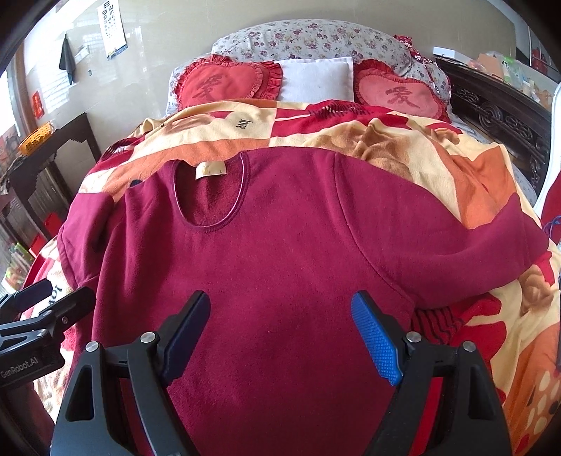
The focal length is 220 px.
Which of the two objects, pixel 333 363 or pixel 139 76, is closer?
pixel 333 363

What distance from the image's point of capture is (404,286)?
154mm

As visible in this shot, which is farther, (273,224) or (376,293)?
(273,224)

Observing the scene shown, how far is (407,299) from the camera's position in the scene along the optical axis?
144mm

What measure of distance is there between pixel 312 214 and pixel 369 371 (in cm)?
14.9

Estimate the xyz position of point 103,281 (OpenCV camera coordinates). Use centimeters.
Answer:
(-18.9, 4.9, 16.9)

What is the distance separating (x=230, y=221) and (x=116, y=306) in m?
0.156

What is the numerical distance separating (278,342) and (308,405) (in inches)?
2.12

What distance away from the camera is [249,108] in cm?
41.7

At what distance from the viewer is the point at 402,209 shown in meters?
0.193

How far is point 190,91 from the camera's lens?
62.8 centimetres

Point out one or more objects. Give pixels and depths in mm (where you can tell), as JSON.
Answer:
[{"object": "maroon sweatshirt", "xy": [281, 266], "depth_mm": 186}, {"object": "white pillow", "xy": [316, 79], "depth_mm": 586}, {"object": "bed", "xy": [497, 115]}, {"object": "floral bolster", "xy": [309, 37]}]

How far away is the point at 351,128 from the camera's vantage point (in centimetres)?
27.5

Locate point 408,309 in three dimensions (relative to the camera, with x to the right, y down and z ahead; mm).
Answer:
(97, 56, 137)

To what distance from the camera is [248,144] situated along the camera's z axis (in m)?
0.285

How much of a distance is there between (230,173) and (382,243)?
18.9cm

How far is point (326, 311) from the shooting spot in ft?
0.513

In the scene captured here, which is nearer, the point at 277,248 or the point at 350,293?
the point at 350,293
